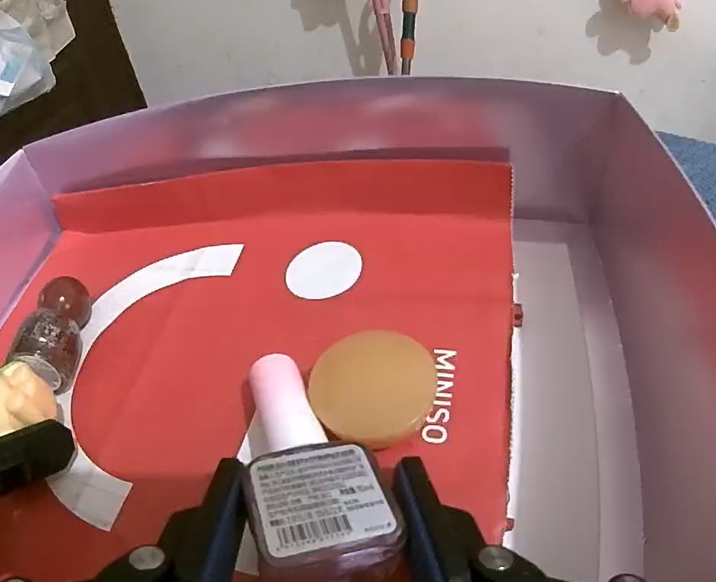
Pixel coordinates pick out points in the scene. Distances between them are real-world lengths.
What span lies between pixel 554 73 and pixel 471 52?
0.226 m

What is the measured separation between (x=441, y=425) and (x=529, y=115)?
0.408ft

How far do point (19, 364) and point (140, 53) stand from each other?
140.3 cm

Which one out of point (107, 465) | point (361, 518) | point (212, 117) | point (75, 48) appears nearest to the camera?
point (361, 518)

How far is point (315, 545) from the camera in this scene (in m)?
0.085

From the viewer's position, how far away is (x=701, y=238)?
9.5 cm

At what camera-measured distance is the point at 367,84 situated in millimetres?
175

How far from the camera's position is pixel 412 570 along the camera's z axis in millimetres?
86

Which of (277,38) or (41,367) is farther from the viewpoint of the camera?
(277,38)

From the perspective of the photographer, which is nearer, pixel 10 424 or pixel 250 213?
pixel 10 424

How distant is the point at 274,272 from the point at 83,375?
0.095 metres

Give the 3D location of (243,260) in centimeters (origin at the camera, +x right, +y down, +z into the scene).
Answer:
(-5.1, -1.4, 20.5)

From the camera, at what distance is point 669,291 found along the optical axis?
0.114 meters

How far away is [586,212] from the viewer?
0.191 metres

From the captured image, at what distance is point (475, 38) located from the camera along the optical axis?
3.404ft

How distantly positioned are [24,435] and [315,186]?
0.156m

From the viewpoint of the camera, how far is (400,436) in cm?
12.1

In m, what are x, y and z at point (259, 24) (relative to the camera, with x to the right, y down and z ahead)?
(-0.247, -0.740, 1.106)

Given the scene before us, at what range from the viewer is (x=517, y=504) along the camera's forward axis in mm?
117

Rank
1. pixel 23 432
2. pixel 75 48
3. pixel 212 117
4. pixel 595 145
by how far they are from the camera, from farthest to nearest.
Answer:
pixel 75 48, pixel 212 117, pixel 595 145, pixel 23 432

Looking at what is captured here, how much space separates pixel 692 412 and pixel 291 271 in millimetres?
157

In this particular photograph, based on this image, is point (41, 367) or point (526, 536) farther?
point (41, 367)

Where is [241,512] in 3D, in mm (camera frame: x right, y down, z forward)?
(-27, 52, 98)
